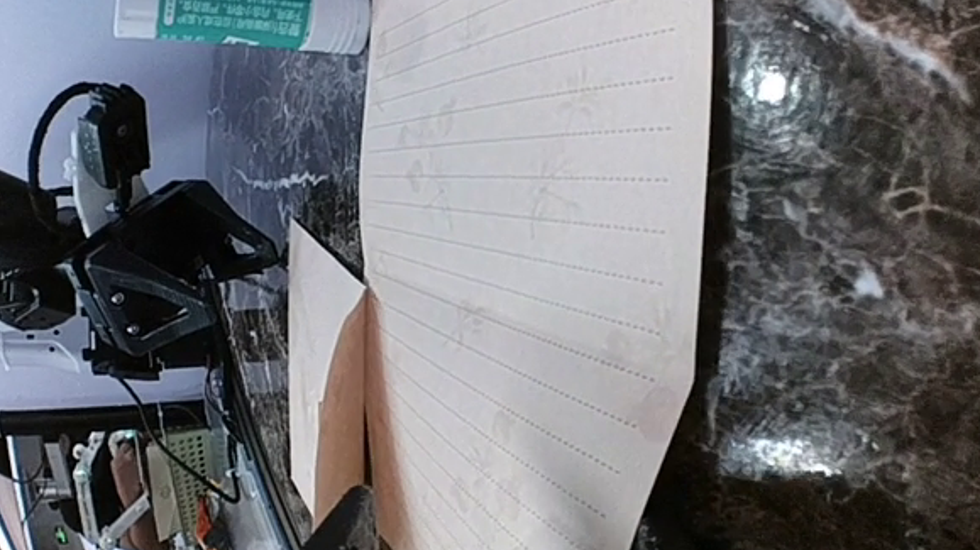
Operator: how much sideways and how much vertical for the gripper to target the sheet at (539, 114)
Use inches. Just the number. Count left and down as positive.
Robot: [-0.3, -2.2]
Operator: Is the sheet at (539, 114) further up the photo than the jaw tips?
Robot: yes
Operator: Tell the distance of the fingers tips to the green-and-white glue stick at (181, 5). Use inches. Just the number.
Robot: 6.7
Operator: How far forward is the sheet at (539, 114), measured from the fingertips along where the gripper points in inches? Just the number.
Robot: 2.1
